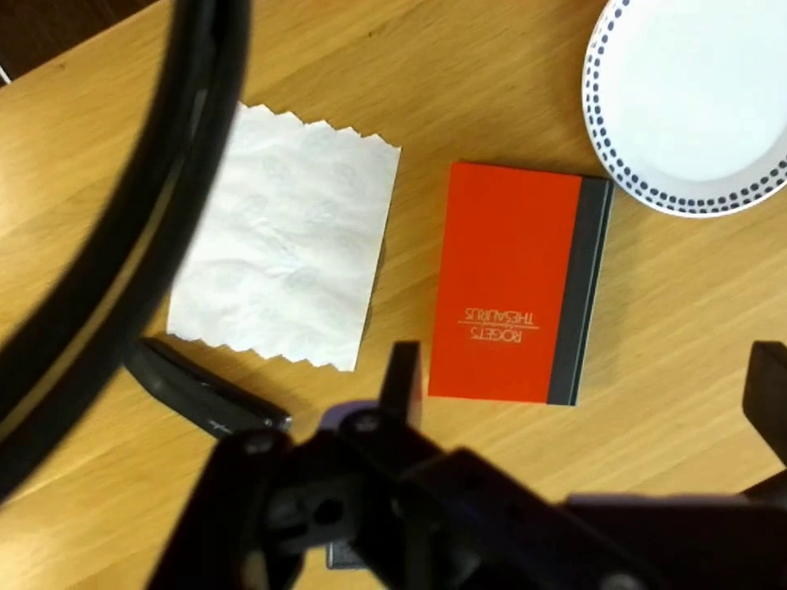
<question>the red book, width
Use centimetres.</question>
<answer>15.7 centimeters</answer>
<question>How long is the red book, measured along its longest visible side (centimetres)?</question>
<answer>23.3 centimeters</answer>
